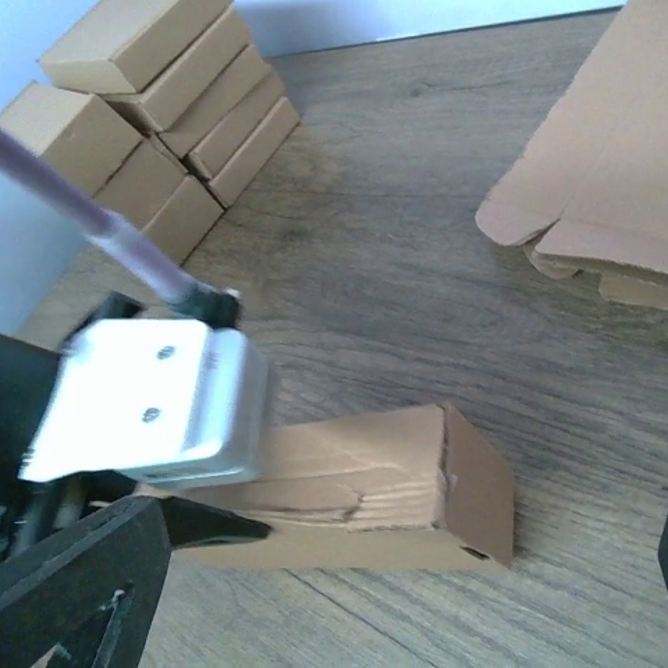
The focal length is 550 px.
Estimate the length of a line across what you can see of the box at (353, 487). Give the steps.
Physical size ≈ 15.0 cm
Opposite edges: (212, 487), (514, 487)
Size in the image = 514 - 212 = 302 px
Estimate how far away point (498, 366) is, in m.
0.34
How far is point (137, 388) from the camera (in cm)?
15.8
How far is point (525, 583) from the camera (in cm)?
27.0
